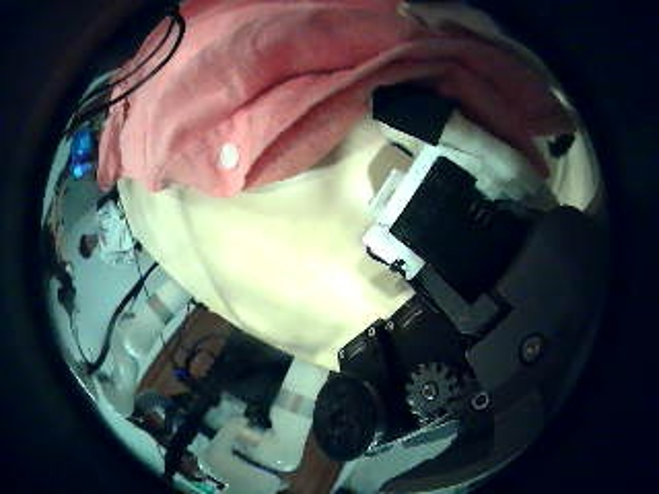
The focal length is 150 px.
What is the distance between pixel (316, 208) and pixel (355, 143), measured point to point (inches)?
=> 1.6 in
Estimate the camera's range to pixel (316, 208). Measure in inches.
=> 3.6 in
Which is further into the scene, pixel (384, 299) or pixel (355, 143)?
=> pixel (384, 299)
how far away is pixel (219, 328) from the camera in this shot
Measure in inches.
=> 51.3 in
